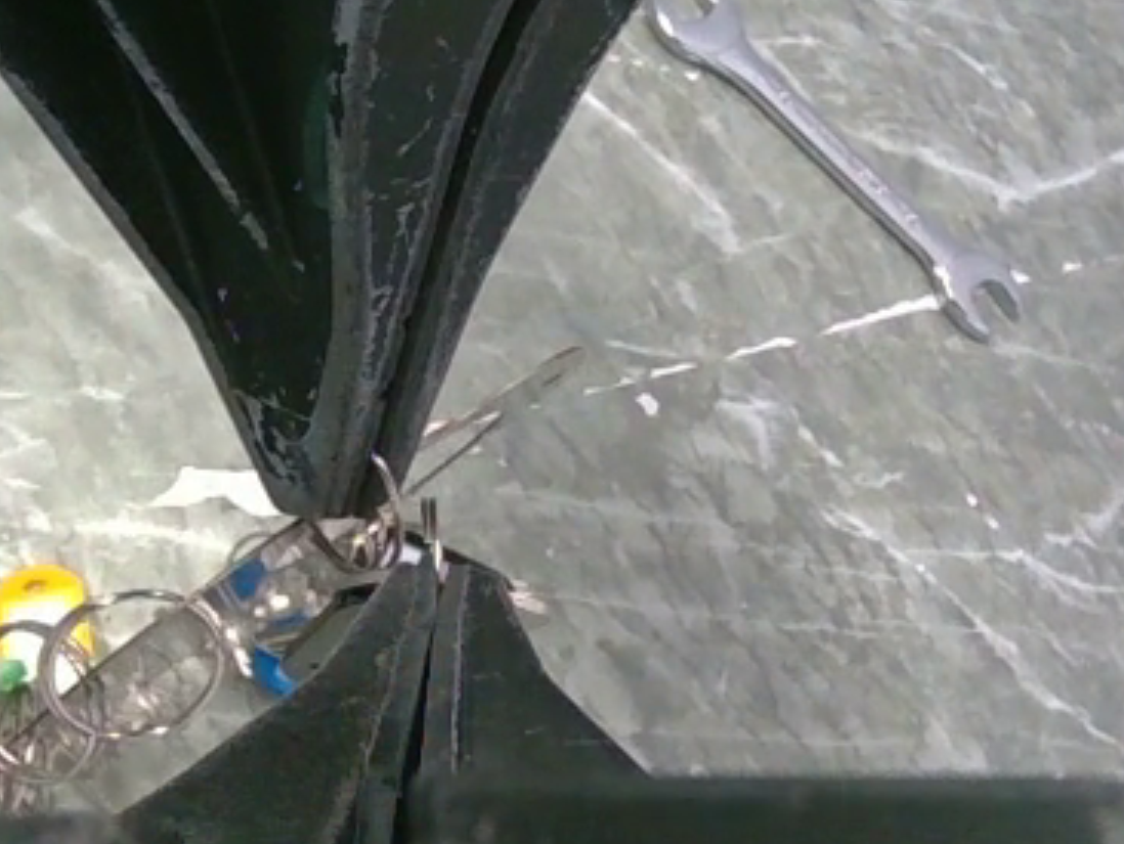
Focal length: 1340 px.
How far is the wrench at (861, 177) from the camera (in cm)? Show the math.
Real span ≈ 15.6 cm
Edge pixels: (695, 17), (1006, 317)
Span in the image = √((1006 - 695)² + (317 - 17)²) = 432 px
Depth = focal length · real span / span in the image = 1340 · 15.6 / 432 = 48.4 cm
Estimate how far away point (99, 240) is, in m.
0.365
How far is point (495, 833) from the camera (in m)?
0.033
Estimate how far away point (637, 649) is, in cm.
38.3
